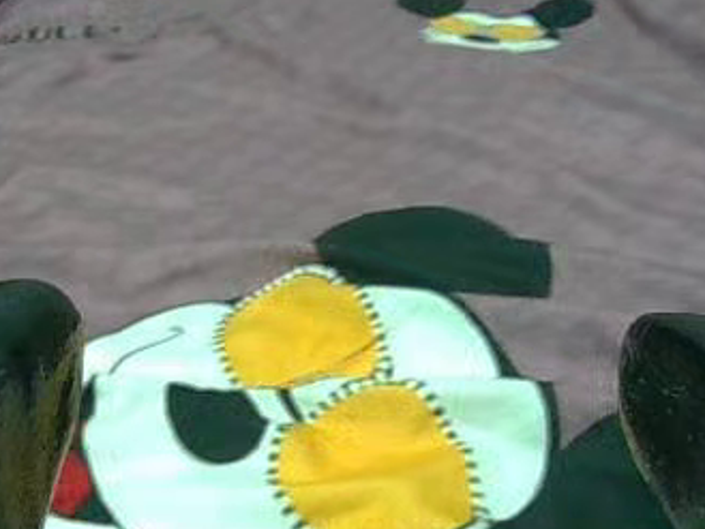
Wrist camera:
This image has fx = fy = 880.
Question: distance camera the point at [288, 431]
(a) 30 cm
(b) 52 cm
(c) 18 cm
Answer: (a) 30 cm

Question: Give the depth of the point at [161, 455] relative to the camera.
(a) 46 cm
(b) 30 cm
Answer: (b) 30 cm

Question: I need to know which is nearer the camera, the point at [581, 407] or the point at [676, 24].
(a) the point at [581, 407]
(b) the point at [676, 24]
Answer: (a) the point at [581, 407]

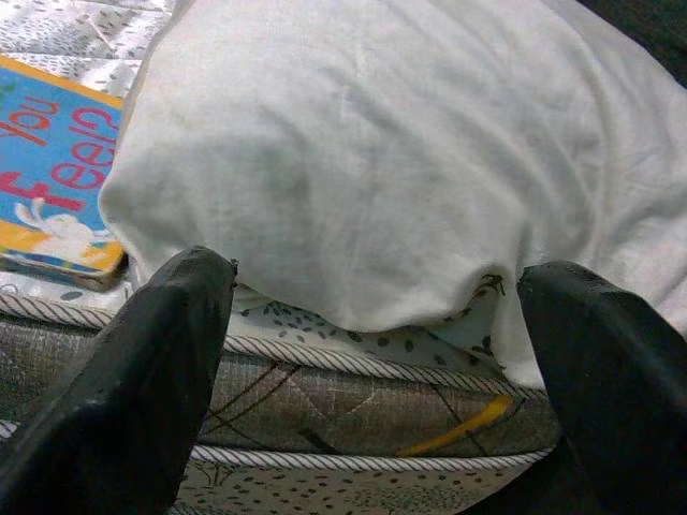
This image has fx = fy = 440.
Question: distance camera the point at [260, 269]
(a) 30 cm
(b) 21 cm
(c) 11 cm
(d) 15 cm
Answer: (b) 21 cm

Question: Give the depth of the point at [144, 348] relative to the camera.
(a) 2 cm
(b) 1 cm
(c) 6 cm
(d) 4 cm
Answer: (c) 6 cm

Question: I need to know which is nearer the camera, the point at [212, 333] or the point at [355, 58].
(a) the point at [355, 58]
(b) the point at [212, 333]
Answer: (b) the point at [212, 333]

